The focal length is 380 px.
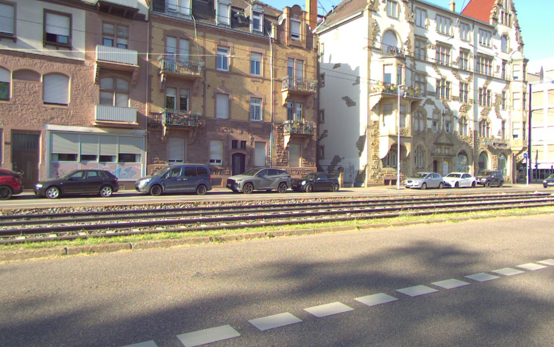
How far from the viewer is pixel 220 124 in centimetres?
2844

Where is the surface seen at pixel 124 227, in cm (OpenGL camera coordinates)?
(-396, -133, -967)

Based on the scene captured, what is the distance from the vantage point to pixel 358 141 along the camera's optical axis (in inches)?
1470

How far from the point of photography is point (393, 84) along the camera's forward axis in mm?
37188

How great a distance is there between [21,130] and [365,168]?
2793 centimetres

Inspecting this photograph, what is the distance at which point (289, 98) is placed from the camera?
31800 millimetres

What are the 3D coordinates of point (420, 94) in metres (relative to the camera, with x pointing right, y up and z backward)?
(15.03, 7.96, -41.67)

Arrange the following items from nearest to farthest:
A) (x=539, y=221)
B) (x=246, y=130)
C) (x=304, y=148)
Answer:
(x=539, y=221)
(x=246, y=130)
(x=304, y=148)

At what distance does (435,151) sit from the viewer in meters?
43.1

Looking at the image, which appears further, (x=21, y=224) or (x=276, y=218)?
(x=276, y=218)

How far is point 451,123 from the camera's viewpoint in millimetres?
44831

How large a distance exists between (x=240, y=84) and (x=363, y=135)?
13.6 m

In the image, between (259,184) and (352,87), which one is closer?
(259,184)

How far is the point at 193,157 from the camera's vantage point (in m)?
27.2

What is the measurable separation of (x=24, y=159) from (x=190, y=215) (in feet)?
51.0

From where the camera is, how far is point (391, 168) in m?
38.8

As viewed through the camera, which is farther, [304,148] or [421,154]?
[421,154]

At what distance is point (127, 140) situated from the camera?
80.6 ft

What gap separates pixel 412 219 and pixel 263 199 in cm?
777

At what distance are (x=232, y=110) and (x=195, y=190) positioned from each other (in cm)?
878

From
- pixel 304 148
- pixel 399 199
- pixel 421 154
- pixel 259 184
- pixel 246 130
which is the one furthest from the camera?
pixel 421 154

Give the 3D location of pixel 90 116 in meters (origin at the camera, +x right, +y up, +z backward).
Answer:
(-11.78, 3.45, -23.27)

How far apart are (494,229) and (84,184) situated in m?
17.6
